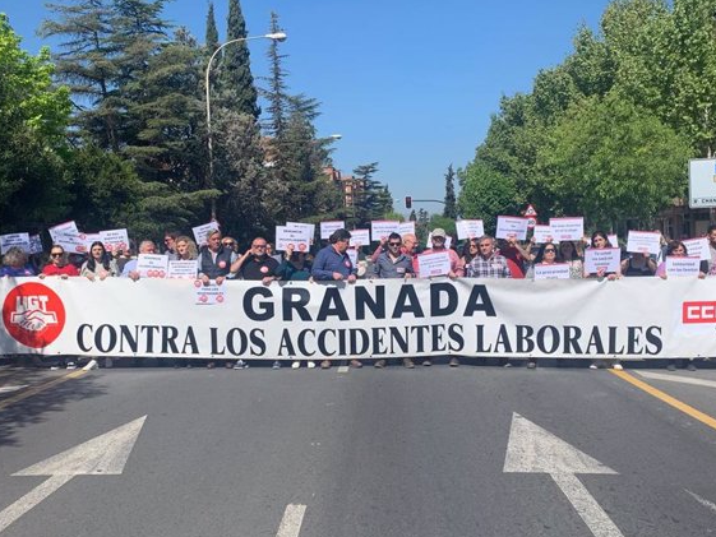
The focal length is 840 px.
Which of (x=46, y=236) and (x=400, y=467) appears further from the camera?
(x=46, y=236)

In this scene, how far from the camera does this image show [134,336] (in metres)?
11.7

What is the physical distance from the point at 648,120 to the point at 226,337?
25.8 metres

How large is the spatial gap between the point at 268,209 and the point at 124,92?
39.6ft

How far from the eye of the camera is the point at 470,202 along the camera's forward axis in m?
74.4

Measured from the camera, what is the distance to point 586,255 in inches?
459

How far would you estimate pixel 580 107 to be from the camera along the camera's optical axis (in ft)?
141

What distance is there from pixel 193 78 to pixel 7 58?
526 inches

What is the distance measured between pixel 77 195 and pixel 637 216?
2411cm

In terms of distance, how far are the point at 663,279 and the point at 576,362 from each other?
5.26 feet

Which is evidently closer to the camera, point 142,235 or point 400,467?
point 400,467

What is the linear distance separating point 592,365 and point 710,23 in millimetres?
27540

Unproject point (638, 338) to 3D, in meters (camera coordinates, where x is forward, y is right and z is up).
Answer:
(11.05, 3.69, -0.92)

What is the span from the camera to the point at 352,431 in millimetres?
7426

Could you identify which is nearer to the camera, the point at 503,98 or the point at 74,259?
the point at 74,259

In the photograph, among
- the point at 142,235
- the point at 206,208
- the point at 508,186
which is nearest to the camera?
the point at 142,235

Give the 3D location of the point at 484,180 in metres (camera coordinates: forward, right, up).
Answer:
(70.76, 10.59, 7.37)

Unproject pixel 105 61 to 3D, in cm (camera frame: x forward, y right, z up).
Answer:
(3947, -1175, 961)

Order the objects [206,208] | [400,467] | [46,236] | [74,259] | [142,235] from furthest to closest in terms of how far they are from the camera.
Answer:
[206,208], [142,235], [46,236], [74,259], [400,467]

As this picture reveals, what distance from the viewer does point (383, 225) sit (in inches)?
670

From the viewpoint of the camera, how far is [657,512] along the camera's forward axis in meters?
5.21

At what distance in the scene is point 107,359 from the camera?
11.9m

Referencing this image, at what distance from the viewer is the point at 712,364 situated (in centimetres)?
1140
